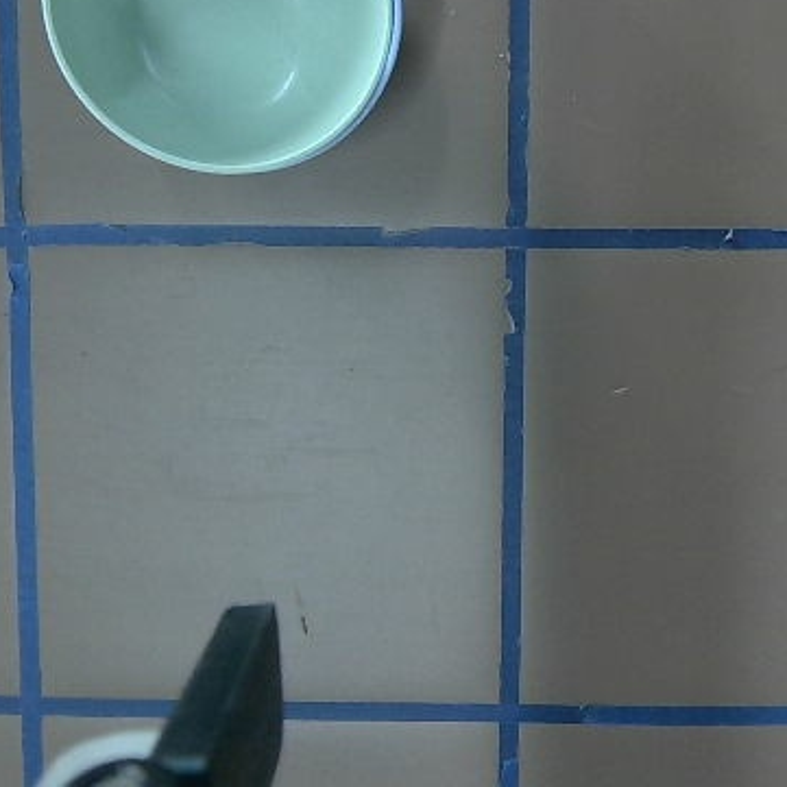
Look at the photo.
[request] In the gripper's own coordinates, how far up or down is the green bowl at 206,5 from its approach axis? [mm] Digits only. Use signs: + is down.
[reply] -142
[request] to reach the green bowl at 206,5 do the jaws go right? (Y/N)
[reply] N
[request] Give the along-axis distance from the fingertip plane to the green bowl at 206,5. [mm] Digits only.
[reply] 317
